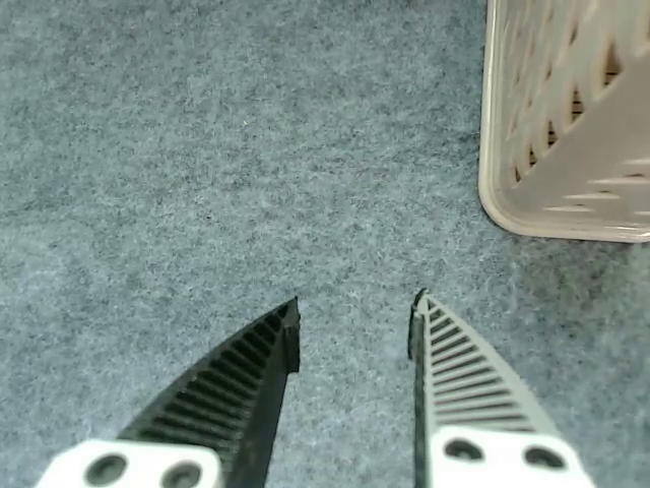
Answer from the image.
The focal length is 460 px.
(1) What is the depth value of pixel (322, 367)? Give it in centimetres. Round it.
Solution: Roughly 18 cm from the viewpoint.
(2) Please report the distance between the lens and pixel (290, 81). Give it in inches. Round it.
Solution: Depth: 8 in.
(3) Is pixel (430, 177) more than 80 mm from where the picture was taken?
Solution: Yep.
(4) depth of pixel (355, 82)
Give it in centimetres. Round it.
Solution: About 19 cm.
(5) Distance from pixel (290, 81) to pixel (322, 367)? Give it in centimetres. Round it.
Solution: Estimated: 12 cm.
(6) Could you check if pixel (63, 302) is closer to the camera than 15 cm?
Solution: Nope.
